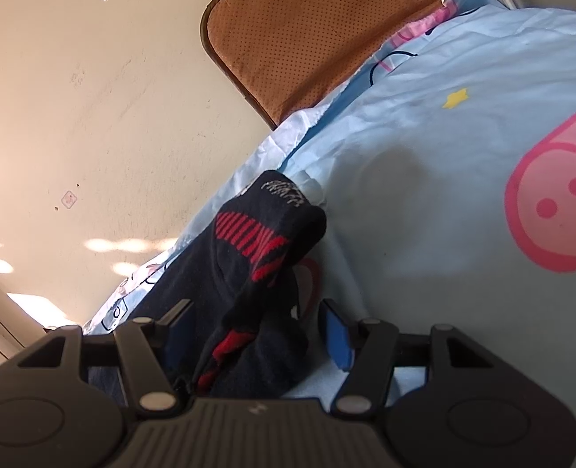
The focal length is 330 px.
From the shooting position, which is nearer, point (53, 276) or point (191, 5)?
point (191, 5)

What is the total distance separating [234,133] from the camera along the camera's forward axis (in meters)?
0.443

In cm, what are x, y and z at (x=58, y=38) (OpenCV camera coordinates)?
(-35.0, -30.9, 35.2)

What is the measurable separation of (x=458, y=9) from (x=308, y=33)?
0.197 metres

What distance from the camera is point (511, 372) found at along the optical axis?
59 mm

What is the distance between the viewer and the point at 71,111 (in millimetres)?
408

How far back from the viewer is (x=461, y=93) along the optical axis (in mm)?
203

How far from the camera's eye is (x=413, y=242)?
0.147m

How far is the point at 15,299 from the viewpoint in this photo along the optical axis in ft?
1.884

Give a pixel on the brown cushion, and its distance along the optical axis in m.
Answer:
(307, 22), 0.355 m

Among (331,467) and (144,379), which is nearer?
(331,467)

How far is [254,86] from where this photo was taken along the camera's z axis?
39.7 cm

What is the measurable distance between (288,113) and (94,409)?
42.2 cm

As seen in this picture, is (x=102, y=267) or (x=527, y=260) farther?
(x=102, y=267)

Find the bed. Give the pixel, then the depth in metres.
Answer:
(441, 164), 0.171 metres

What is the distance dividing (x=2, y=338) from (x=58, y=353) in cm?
95.7

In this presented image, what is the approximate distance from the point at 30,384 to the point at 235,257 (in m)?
0.113

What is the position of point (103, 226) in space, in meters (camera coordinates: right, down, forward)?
(-0.315, -0.013, 0.502)

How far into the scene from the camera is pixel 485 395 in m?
0.054
